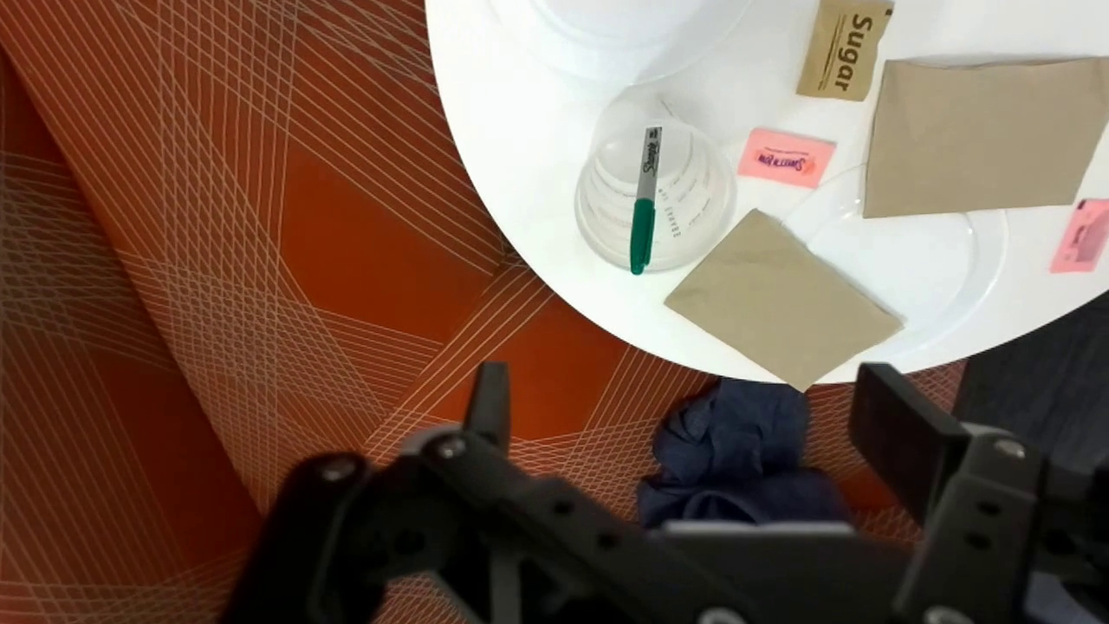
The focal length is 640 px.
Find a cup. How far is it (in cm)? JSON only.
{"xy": [597, 222], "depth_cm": 39.0}
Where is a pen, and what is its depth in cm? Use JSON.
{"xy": [645, 204], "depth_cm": 39.2}
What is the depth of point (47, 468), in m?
0.728
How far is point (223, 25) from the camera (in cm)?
66.8
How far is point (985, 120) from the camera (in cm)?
43.2
